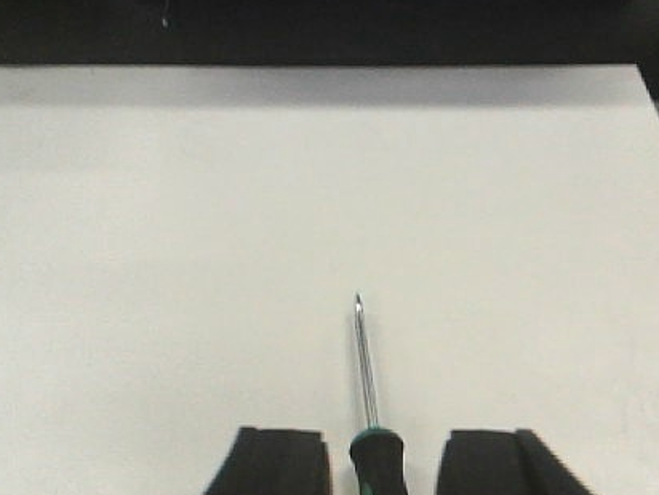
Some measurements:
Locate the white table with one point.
(120, 237)
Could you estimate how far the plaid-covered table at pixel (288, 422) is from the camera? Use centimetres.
I can't find the plaid-covered table in this picture.
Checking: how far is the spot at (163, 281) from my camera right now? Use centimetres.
It's roughly 49.1 centimeters from the lens.
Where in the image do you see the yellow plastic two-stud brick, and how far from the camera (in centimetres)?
The camera can't see the yellow plastic two-stud brick from here.
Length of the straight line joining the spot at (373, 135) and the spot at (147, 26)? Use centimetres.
It's about 22.9 centimeters.
